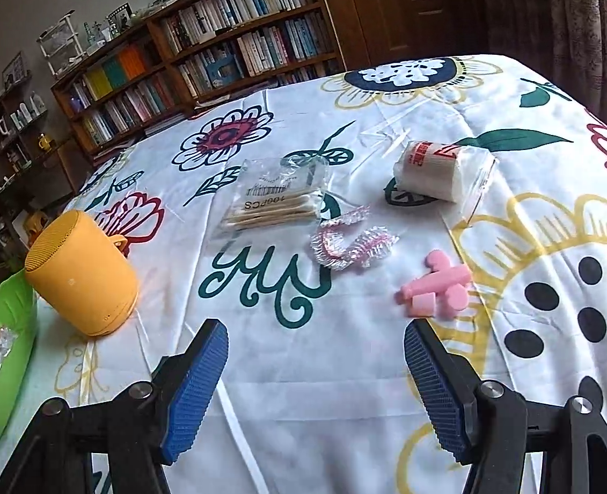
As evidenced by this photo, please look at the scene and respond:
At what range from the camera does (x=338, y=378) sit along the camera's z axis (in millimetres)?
152

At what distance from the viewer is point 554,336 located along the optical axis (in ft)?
0.403

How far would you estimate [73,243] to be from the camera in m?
0.181

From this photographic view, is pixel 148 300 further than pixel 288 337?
Yes

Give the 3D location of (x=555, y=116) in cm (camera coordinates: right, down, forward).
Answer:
(24.6, -12.7, 23.6)

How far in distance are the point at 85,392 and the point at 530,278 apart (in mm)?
299

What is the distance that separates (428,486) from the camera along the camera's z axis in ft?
0.334

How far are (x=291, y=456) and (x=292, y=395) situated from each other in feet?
0.103

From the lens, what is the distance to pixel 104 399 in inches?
7.05

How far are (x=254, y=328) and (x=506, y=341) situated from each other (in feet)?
0.449

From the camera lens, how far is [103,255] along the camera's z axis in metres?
0.206

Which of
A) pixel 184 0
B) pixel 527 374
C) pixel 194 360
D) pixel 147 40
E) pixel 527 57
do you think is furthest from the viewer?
pixel 147 40

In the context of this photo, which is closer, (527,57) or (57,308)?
(57,308)

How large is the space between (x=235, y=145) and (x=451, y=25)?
1606 mm

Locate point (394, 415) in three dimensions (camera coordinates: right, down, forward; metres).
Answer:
(0.039, 0.075, 0.130)

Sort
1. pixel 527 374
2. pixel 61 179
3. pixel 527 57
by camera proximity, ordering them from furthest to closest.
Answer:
pixel 61 179 → pixel 527 57 → pixel 527 374

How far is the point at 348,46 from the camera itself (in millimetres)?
1435

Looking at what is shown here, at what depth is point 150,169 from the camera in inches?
16.82

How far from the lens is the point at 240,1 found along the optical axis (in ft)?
3.942

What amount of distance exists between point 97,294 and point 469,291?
9.31 inches

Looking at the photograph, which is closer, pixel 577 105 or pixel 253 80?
pixel 577 105

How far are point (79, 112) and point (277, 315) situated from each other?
207.9 cm

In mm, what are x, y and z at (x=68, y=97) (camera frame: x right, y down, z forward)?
(-1447, -890, 1483)
